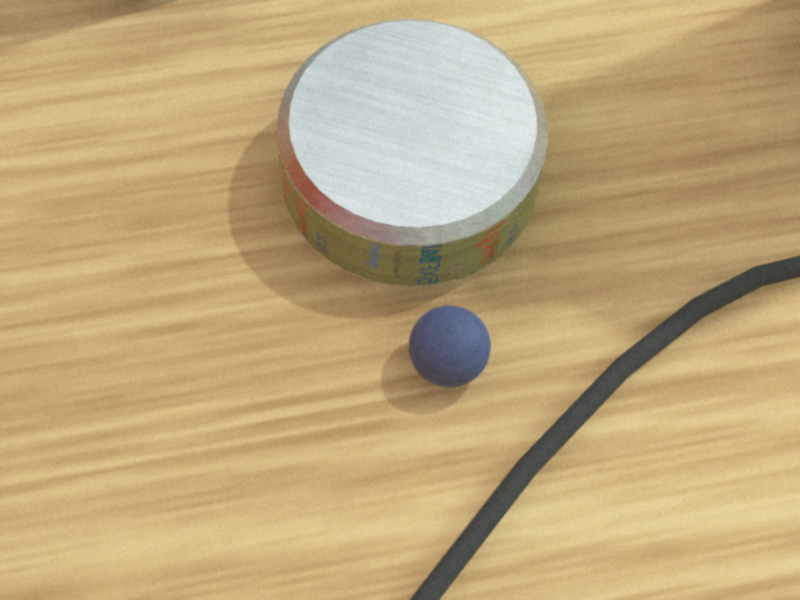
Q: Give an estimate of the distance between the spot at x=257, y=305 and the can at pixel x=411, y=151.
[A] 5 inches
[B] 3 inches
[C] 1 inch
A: B
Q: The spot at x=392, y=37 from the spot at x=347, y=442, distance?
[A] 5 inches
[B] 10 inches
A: A
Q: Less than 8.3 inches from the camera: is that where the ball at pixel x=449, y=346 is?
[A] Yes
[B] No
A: B
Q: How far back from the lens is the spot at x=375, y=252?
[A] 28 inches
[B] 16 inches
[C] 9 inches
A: B
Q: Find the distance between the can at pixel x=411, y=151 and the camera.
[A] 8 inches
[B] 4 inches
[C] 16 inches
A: C
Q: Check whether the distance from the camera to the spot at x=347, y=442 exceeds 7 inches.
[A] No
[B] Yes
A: B
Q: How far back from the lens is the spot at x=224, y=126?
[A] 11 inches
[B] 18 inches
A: B
